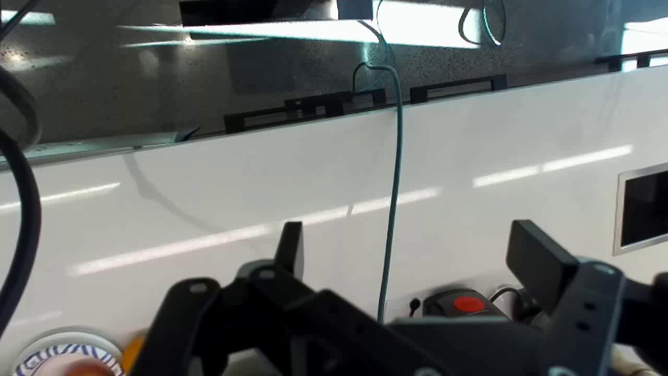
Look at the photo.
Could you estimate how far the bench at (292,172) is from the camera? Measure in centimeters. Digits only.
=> 60.8
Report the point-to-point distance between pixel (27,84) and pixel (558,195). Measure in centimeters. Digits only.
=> 152.9
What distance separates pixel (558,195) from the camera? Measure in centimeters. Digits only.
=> 75.5
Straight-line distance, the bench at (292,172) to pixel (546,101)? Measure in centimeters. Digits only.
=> 48.3
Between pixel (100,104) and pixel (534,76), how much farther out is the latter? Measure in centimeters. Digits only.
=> 41.4
